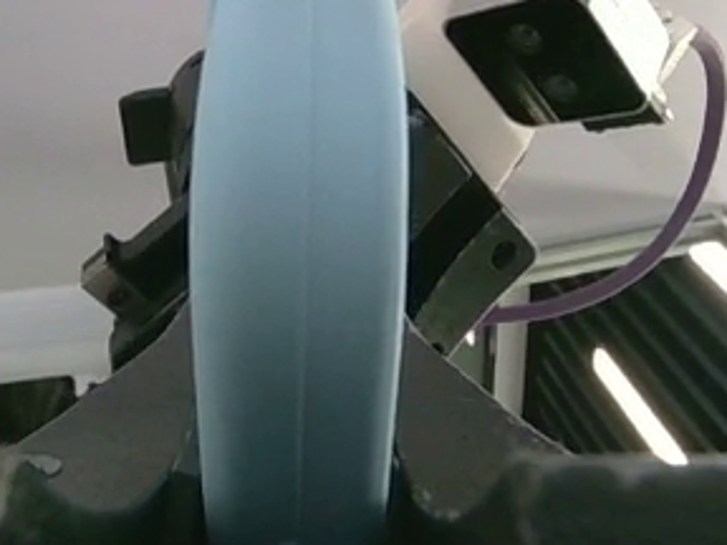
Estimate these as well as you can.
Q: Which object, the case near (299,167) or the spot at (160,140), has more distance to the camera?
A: the spot at (160,140)
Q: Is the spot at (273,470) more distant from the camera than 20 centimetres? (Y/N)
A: N
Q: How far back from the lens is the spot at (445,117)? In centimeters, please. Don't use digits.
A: twenty-six centimetres
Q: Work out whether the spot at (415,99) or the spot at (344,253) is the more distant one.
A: the spot at (415,99)
